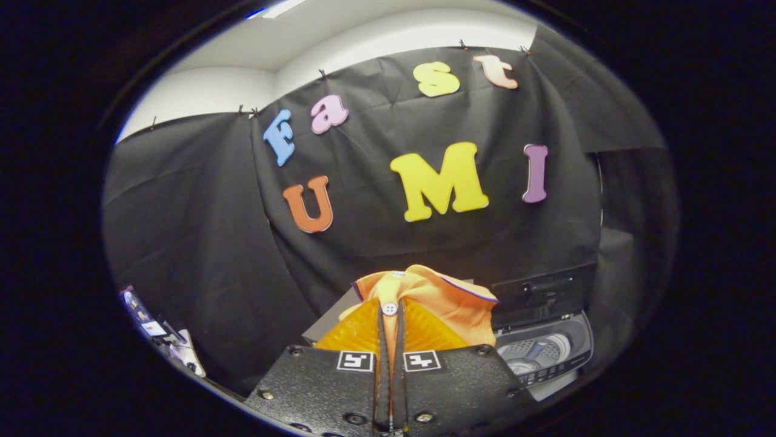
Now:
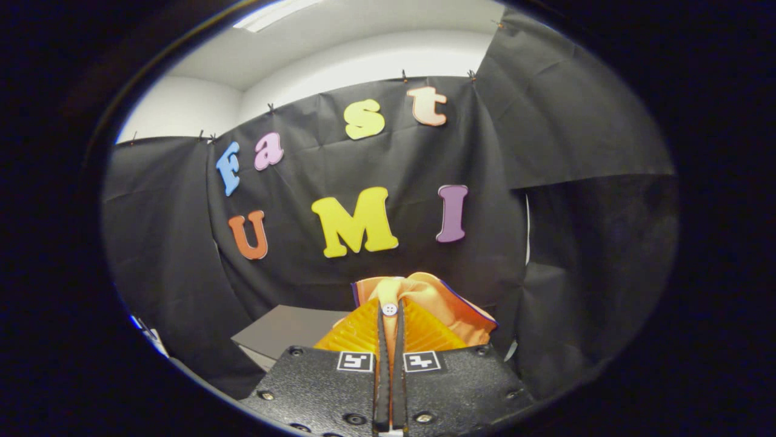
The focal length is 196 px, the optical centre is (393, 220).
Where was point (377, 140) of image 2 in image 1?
[455, 98]
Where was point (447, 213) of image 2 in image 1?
[532, 173]
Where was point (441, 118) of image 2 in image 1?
[513, 82]
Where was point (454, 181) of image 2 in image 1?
[536, 141]
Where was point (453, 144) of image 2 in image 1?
[529, 107]
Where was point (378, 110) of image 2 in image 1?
[449, 71]
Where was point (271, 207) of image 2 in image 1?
[337, 171]
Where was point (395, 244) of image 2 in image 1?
[485, 203]
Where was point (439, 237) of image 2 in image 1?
[525, 197]
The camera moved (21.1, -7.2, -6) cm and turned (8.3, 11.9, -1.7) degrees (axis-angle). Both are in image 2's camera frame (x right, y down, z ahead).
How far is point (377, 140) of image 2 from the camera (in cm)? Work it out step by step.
In image 1: (455, 98)
Lens distortion: too large to triangulate
Depth ≈ 82.6 cm
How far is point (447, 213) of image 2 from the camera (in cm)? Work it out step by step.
In image 1: (532, 173)
Lens distortion: too large to triangulate
Depth ≈ 85.8 cm
